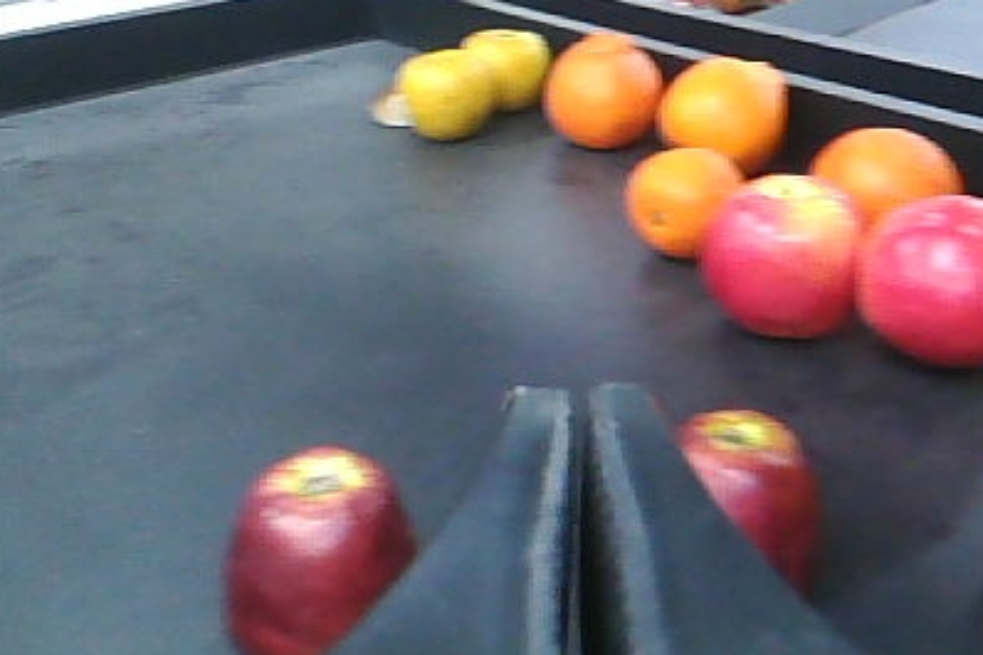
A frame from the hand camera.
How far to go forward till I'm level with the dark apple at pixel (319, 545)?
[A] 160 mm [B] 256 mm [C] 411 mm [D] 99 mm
[B] 256 mm
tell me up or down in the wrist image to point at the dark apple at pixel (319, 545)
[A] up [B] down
[B] down
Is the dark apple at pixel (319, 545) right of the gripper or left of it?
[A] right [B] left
[B] left
